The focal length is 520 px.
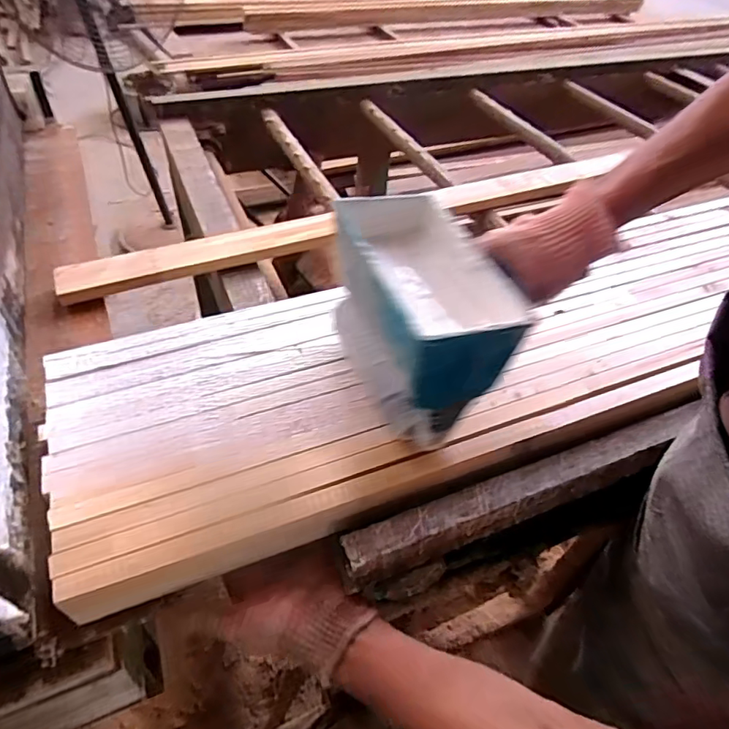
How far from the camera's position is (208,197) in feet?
2.907

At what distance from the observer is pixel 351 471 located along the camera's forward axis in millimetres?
451

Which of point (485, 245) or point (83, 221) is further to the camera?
point (83, 221)

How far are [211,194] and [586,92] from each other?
1231mm

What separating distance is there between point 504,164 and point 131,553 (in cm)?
103.9

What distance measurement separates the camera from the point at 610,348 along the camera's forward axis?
591 mm

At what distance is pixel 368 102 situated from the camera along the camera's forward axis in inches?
48.41

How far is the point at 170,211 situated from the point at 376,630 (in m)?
2.339

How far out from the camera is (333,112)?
124.8cm

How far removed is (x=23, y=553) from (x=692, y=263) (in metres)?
0.851

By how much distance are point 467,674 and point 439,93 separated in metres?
1.306

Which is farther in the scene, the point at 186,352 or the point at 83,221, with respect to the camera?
the point at 83,221

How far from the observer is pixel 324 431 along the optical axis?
0.478 metres

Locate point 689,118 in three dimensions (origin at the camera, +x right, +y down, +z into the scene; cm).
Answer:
(26.6, -20.2, 42.4)

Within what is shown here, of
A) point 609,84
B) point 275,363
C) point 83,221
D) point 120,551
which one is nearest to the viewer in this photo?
point 120,551

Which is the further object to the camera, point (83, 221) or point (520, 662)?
point (520, 662)

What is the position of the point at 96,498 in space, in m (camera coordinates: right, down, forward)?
(-0.217, 0.109, 0.418)

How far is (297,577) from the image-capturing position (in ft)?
1.453

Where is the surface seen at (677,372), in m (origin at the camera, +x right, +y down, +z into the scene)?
(0.346, 0.009, 0.571)

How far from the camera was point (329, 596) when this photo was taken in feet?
1.427

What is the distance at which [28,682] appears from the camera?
1.286 feet

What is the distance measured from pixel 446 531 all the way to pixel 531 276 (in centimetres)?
23.4

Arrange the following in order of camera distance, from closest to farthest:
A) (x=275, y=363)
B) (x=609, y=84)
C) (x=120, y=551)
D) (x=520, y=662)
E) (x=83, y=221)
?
(x=120, y=551) → (x=275, y=363) → (x=83, y=221) → (x=520, y=662) → (x=609, y=84)
